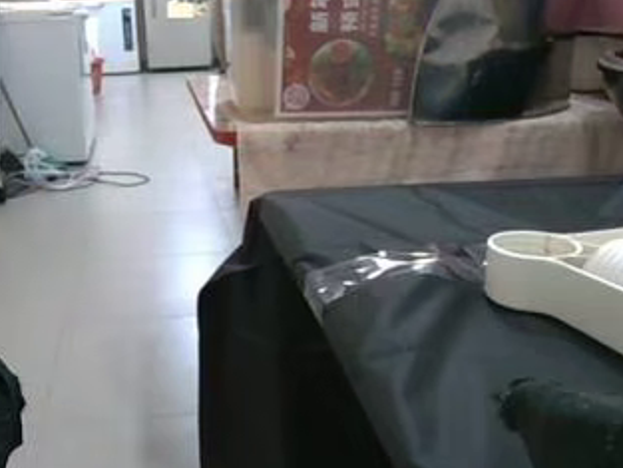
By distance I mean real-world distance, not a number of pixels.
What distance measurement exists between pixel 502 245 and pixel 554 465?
1.334ft

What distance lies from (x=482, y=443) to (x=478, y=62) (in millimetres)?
757

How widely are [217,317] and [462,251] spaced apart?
0.277 metres

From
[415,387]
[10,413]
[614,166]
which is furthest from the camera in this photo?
[614,166]

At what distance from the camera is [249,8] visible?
98.2 cm

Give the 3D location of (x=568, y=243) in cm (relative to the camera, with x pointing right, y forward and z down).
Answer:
(14.5, 48.5, 0.7)

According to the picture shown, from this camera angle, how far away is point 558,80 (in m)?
1.107

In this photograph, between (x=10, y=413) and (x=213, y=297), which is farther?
(x=213, y=297)

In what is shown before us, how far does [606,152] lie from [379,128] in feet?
0.875

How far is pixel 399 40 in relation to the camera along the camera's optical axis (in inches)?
40.04

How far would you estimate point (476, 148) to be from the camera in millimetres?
1054

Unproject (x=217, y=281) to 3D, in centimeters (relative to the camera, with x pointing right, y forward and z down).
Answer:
(-8.7, 74.9, 4.5)

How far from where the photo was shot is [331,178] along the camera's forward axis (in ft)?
3.382

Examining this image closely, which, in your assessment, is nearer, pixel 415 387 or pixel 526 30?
pixel 415 387

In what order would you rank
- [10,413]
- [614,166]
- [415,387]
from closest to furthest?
1. [10,413]
2. [415,387]
3. [614,166]

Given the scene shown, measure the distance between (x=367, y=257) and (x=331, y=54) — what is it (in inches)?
20.07

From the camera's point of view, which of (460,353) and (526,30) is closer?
(460,353)

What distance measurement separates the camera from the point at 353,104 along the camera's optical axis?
1.033 meters

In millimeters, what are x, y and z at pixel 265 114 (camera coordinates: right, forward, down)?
(-59, 1028, -146)

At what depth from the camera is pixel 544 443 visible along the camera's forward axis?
0.096m

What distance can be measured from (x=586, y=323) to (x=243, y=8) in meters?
0.669

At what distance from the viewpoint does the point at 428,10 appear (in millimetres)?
1013

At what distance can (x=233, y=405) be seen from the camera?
0.773 meters
